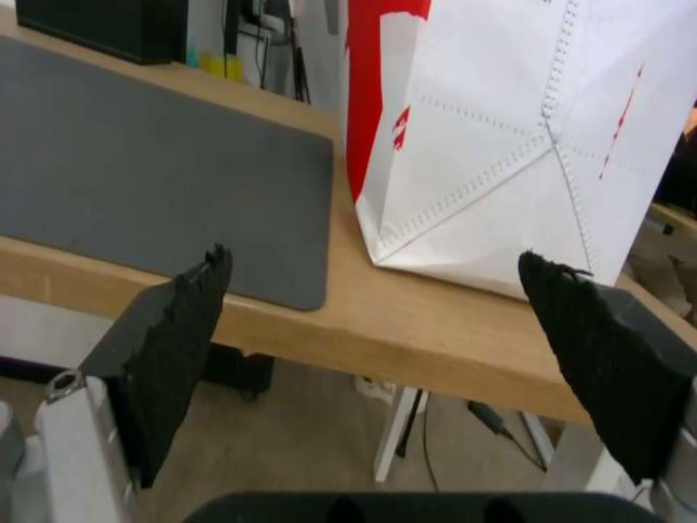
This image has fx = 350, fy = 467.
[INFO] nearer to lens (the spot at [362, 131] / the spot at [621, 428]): the spot at [621, 428]
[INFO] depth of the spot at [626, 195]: 25 cm
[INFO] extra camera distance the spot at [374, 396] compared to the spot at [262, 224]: 105 cm
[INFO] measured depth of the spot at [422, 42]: 22 cm
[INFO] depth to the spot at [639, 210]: 25 cm
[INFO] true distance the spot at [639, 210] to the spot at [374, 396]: 114 cm
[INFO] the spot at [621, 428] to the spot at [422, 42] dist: 19 cm
